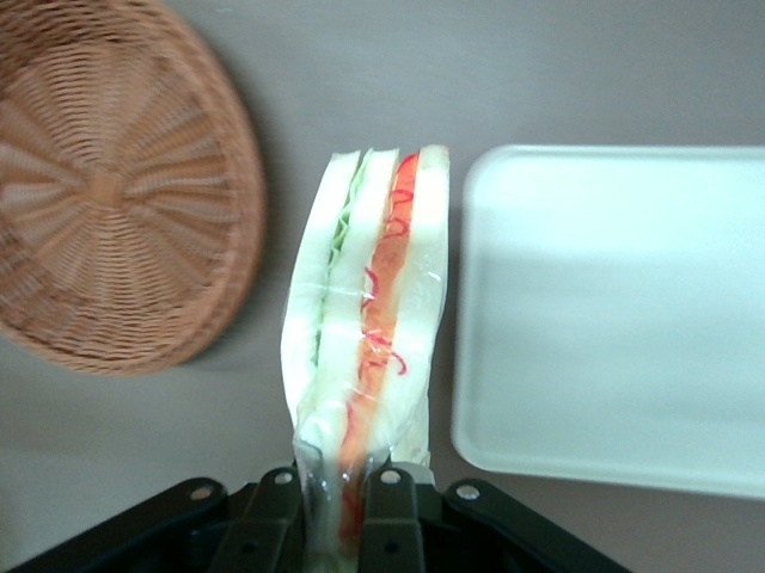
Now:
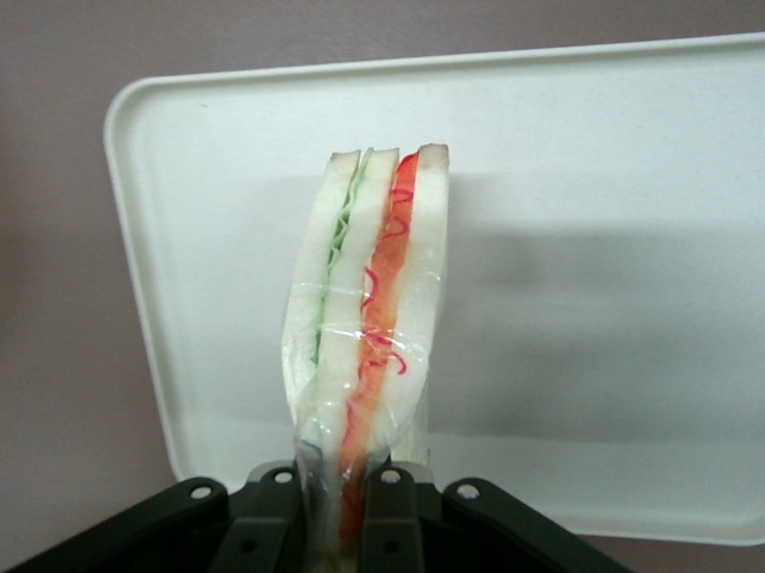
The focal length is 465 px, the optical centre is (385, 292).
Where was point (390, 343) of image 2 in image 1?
moved
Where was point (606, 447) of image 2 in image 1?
out of view
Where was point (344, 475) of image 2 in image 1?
moved
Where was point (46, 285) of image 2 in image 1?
hidden
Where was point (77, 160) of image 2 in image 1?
hidden
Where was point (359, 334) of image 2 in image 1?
moved
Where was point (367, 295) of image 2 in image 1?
moved
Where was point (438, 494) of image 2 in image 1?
on the gripper
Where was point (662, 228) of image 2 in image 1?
out of view
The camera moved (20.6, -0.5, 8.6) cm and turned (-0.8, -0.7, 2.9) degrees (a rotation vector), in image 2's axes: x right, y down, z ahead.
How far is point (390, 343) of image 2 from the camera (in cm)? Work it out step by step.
Match in image 1: it moved, so can't triangulate
Estimated depth ≈ 13.7 cm
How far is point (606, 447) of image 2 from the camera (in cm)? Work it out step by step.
Match in image 1: out of view, so can't triangulate
Estimated depth ≈ 27.0 cm
